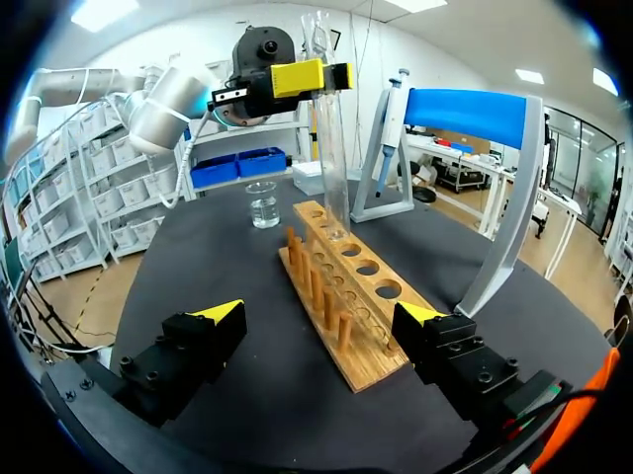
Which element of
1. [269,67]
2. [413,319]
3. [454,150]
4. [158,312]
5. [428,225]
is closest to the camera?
[413,319]

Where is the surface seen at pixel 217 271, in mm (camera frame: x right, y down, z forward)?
(-169, 66, 307)

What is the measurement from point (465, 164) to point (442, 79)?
2548 millimetres

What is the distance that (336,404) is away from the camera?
0.453 ft

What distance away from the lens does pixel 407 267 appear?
0.295 m

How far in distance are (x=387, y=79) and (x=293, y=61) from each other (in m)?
2.950

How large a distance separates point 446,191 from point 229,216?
10.687 ft

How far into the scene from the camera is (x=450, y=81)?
2.546 metres

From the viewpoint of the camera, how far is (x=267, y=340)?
0.666ft

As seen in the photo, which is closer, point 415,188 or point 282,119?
point 282,119

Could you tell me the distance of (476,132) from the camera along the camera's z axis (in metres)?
0.179

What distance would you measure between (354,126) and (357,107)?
0.272 m

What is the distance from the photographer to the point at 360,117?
7.726 feet

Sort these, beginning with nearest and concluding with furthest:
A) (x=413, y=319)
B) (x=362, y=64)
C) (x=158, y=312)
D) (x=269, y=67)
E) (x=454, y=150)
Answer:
(x=413, y=319) → (x=269, y=67) → (x=158, y=312) → (x=454, y=150) → (x=362, y=64)

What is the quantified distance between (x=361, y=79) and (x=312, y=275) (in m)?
2.800

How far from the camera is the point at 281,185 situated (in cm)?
66.9

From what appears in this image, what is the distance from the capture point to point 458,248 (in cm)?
32.4

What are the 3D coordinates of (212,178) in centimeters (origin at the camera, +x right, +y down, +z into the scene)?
(-91.1, -44.1, 154.6)

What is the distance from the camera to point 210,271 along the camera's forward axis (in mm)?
306

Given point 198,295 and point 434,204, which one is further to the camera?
point 434,204

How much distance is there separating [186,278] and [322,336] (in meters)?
0.244

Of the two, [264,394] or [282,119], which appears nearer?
[264,394]

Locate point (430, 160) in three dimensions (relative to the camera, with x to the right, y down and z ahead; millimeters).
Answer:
(1776, -1136, 2902)
